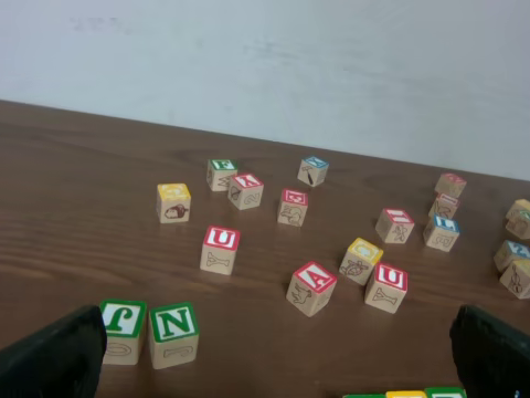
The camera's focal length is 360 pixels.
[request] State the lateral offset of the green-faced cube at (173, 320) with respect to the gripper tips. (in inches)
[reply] left: 2.7
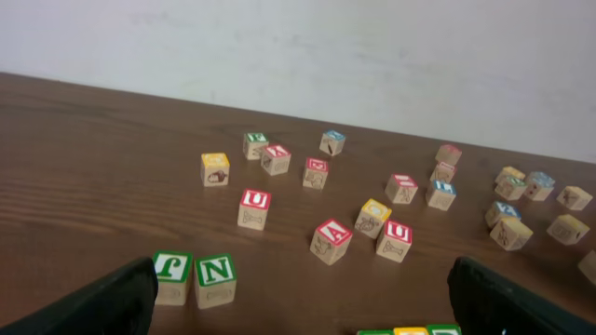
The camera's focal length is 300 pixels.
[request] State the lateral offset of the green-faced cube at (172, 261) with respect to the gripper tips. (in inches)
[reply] left: 4.0
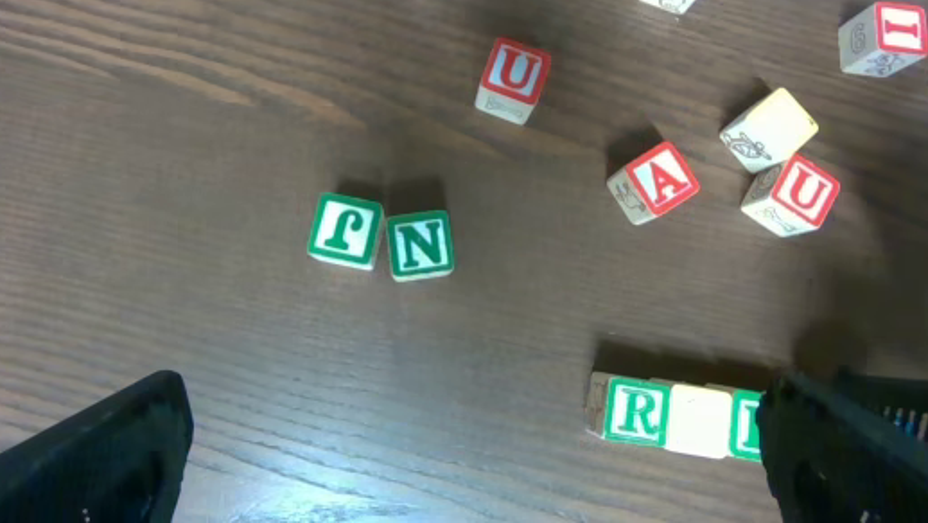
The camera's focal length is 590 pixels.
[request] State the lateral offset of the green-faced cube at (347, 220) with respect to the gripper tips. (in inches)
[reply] left: 2.2
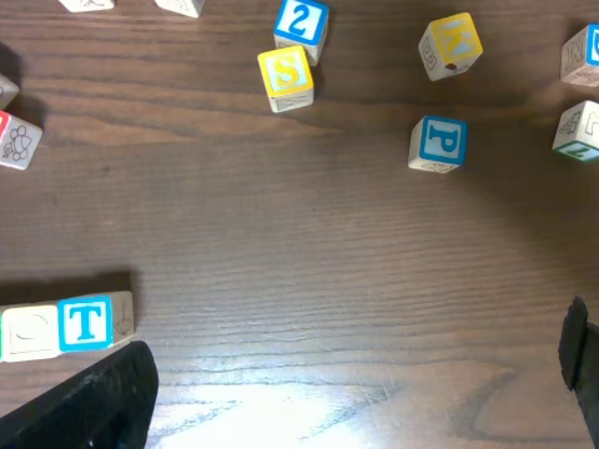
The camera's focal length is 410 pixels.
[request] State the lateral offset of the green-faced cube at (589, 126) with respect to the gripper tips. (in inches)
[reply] right: 6.3
